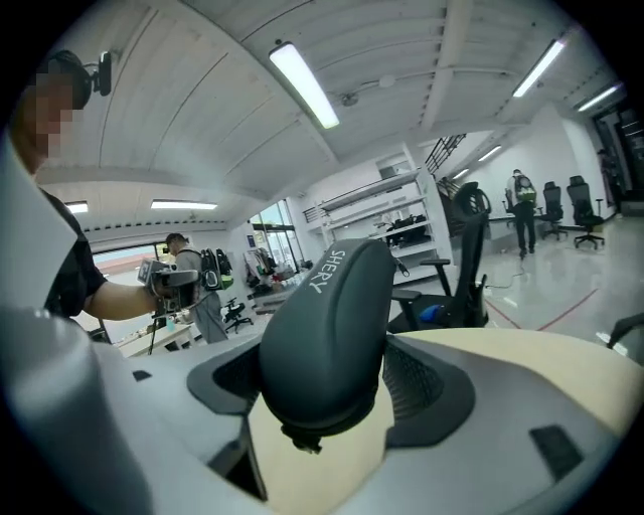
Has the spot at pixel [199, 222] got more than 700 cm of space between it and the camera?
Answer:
no
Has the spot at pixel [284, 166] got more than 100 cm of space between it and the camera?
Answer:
yes
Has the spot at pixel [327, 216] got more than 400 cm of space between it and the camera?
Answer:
no
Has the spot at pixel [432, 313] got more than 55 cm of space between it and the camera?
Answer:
yes
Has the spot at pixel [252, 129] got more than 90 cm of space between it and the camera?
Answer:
yes
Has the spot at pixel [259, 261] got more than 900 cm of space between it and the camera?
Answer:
no
